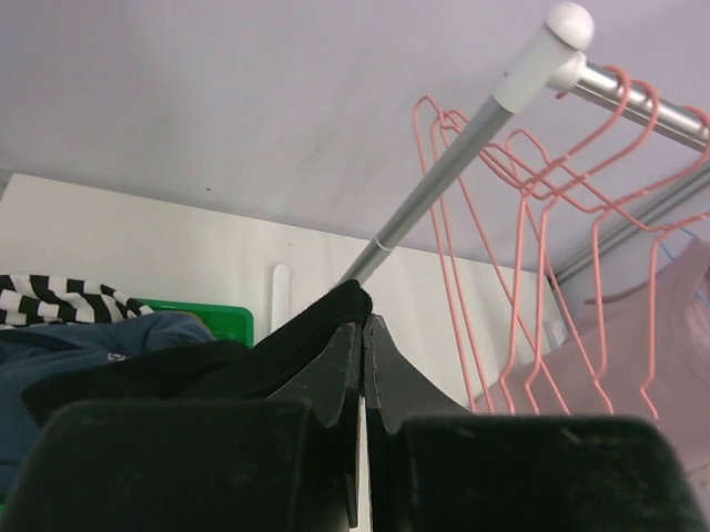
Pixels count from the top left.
Looking through the camera, the spot at (150,273) is about 66.0 cm away.
The depth of the spot at (465,368) is 78.7 cm.
The spot at (458,350) lies at roughly 81.3 cm from the camera.
The distance between the lens and the spot at (305,99) is 61.4 cm.
Depth-wise, of the spot at (295,145) and the spot at (325,30), the nearer is the spot at (325,30).
The spot at (118,149) sits 64.9 cm from the camera.
